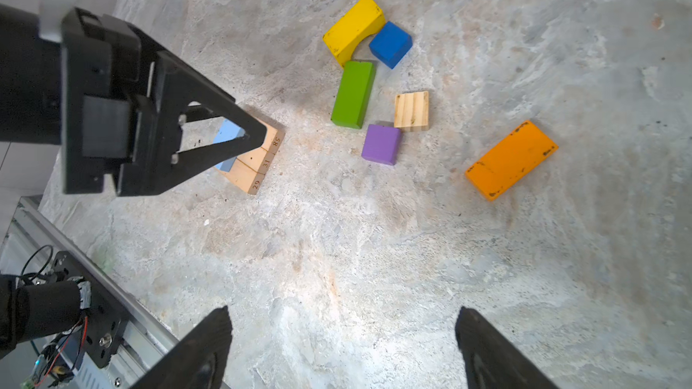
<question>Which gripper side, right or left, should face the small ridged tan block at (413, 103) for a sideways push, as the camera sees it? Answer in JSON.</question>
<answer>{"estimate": "right"}</answer>
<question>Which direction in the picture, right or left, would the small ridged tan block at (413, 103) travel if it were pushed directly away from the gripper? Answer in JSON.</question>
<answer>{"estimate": "right"}</answer>
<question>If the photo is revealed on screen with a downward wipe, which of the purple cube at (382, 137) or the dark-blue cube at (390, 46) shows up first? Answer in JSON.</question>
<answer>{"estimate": "the dark-blue cube"}</answer>
